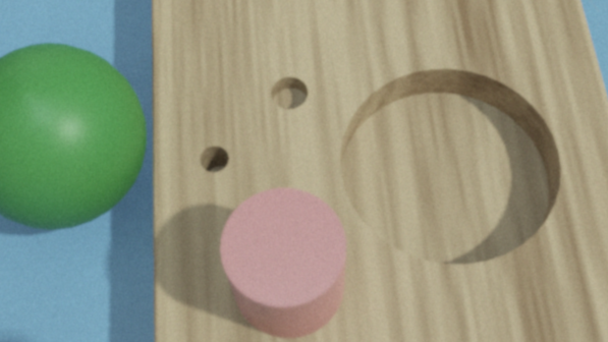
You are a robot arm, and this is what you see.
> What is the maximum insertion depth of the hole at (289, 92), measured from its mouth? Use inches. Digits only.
0.2
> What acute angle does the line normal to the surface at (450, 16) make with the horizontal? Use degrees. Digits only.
90
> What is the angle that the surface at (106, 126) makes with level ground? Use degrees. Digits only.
50
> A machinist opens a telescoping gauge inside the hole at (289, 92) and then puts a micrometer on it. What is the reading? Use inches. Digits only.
0.3
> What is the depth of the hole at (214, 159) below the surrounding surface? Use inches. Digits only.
0.4
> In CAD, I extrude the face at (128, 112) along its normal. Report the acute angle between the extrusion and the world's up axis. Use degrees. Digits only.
65
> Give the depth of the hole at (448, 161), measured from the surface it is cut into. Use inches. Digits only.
0.4
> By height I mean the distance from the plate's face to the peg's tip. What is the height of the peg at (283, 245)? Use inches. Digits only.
0.9
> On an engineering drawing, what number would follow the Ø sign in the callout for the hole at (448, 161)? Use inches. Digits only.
1.9
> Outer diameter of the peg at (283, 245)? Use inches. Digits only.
0.9
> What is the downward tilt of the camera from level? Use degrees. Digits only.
65
